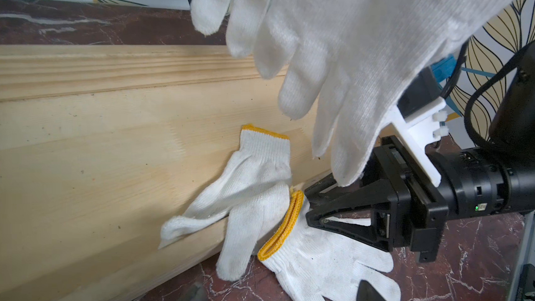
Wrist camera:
Query: How far ahead of your fingertips is the glove at x=254, y=166, counting only the way the gripper faces? In centimetres, please.
Result: 18.1 centimetres.
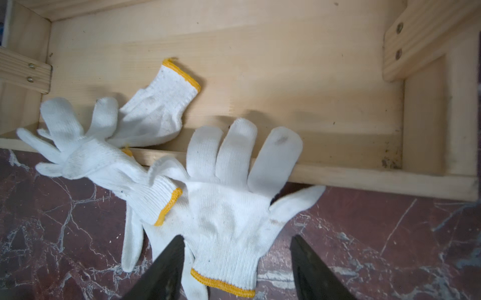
Query: How far ahead of your fingertips is the glove at x=238, y=224, counting only the way the gripper faces? In centimetres, please.
Result: 7.4 centimetres.
